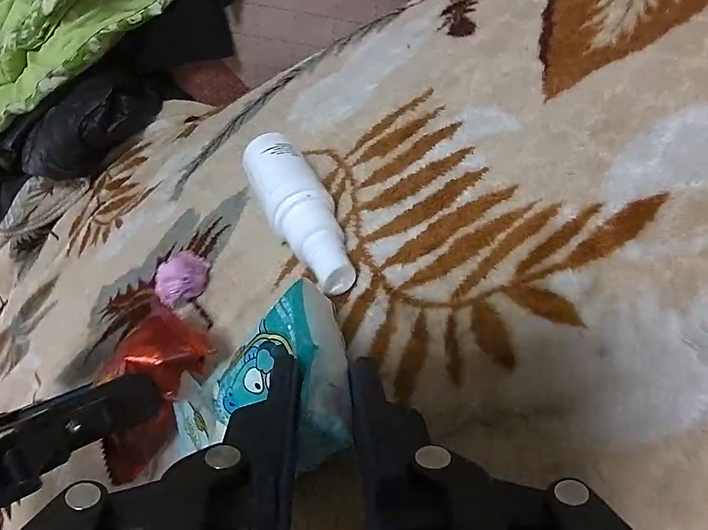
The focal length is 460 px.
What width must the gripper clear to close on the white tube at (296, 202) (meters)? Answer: 0.028 m
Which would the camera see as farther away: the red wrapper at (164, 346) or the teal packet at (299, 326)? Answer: the red wrapper
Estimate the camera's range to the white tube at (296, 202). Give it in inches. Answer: 7.6 in
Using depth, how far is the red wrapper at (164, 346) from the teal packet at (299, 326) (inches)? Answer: 3.1 in
